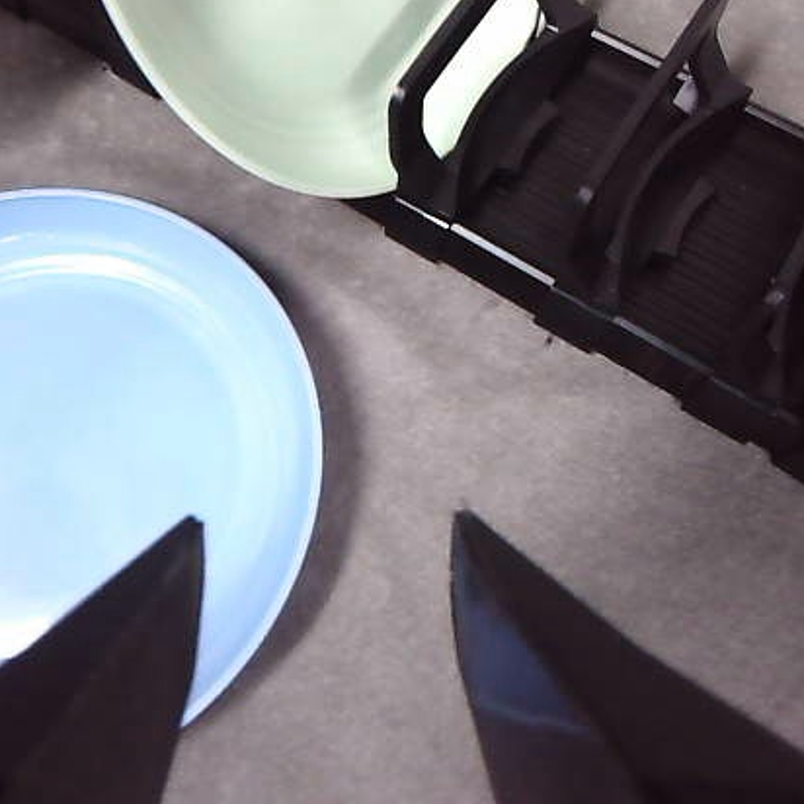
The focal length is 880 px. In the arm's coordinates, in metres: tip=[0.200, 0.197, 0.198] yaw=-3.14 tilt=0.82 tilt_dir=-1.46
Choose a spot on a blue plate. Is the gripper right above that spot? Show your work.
Blue plate: at (6, 442)
Where the gripper would land: (383, 662)
Gap right in the image ≈ -0.130 m
Gap up in the image ≈ 0.071 m
Image right, in the arm's axes = (cos(yaw), sin(yaw)) = (cos(-3.14), sin(-3.14)) = (-1.000, -0.002)
Image up, in the arm's axes = (-sin(yaw), cos(yaw)) = (0.002, -1.000)
Move = gap right · image right + gap up · image up = -0.130 · (-1.000, -0.002) + 0.071 · (0.002, -1.000) = (0.130, -0.071) m
Goal = tip + move = (0.200, 0.197) + (0.130, -0.071) = (0.330, 0.126) m
Length of the move = √(0.130² + (-0.071)²) = 0.148 m
Lined up (within 0.02 m)? 0.148 ≥ 0.02, so no
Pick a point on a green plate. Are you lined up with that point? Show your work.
Green plate: at (291, 4)
Where the gripper would land: (383, 662)
Gap right in the image ≈ -0.025 m
Gap up in the image ≈ 0.206 m
Image right, in the arm's axes = (cos(yaw), sin(yaw)) = (cos(-3.14), sin(-3.14)) = (-1.000, -0.002)
Image up, in the arm's axes = (-sin(yaw), cos(yaw)) = (0.002, -1.000)
Move = gap right · image right + gap up · image up = -0.025 · (-1.000, -0.002) + 0.206 · (0.002, -1.000) = (0.025, -0.206) m
Goal = tip + move = (0.200, 0.197) + (0.025, -0.206) = (0.225, -0.009) m
Length of the move = √(0.025² + (-0.206)²) = 0.208 m
Lined up (within 0.02 m)? 0.208 ≥ 0.02, so no
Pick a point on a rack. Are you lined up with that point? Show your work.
Rack: at (660, 200)
Where the gripper would land: (383, 662)
Gap right in the image ≈ 0.103 m
Gap up in the image ≈ 0.156 m
Image right, in the arm's axes = (cos(yaw), sin(yaw)) = (cos(-3.14), sin(-3.14)) = (-1.000, -0.002)
Image up, in the arm's axes = (-sin(yaw), cos(yaw)) = (0.002, -1.000)
Move = gap right · image right + gap up · image up = 0.103 · (-1.000, -0.002) + 0.156 · (0.002, -1.000) = (-0.103, -0.156) m
Goal = tip + move = (0.200, 0.197) + (-0.103, -0.156) = (0.097, 0.041) m
Length of the move = √((-0.103)² + (-0.156)²) = 0.187 m
Lined up (within 0.02 m)? 0.187 ≥ 0.02, so no
